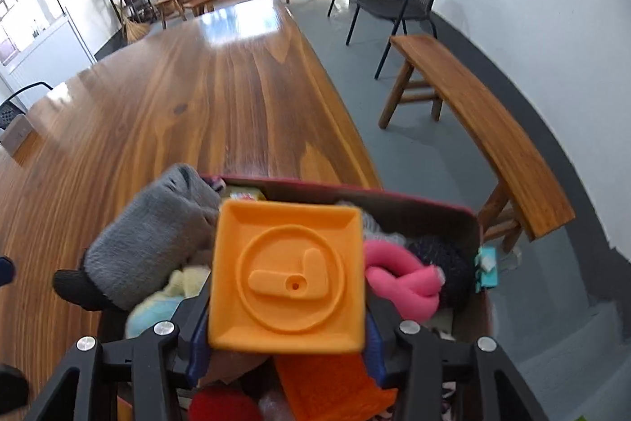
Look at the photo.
- Width across the orange cube, please. Use inches. A rough figure will do.
= 2
- For this image, determine the depth of the orange cube. Use inches. A rough figure will do.
= 3
- What's the 3D distance the bench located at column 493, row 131 to the orange cube located at column 286, row 274 (inches)? A rough figure will do.
= 34
